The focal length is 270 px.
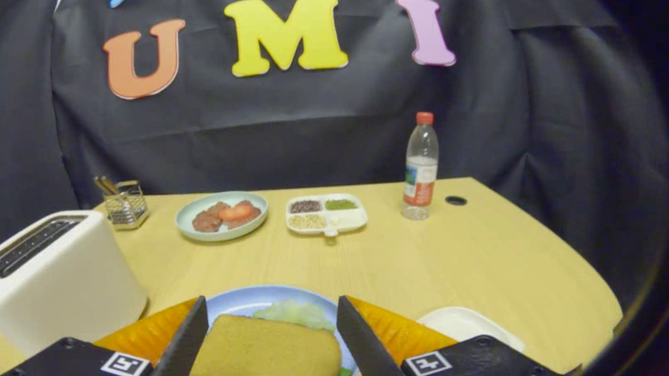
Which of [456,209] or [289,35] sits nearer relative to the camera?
[456,209]

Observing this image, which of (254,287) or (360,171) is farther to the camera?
(360,171)

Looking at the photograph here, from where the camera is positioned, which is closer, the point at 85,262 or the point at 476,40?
the point at 85,262

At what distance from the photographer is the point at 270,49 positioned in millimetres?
696

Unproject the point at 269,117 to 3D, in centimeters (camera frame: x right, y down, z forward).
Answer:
(-18.8, -24.5, 76.4)

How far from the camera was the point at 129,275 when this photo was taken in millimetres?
232

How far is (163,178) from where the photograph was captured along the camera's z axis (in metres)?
0.753

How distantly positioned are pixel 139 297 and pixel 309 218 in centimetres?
34.9

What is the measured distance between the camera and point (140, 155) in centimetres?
71.1

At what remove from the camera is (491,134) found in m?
0.849

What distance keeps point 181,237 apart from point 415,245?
438 millimetres

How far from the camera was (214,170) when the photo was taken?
782 mm

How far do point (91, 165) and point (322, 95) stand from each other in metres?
0.883

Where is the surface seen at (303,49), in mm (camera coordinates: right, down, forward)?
(-72, -485, 711)

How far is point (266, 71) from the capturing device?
719mm

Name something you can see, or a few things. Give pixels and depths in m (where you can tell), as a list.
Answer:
- white tray (470, 322): 0.246 m
- wire holder (125, 204)
- leafy greens (294, 313): 0.259 m
- divided white dish (326, 214): 0.534 m
- blue plate (239, 298): 0.267 m
- white toaster (53, 280)

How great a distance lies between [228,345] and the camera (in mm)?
191

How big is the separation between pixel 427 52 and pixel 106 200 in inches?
40.81
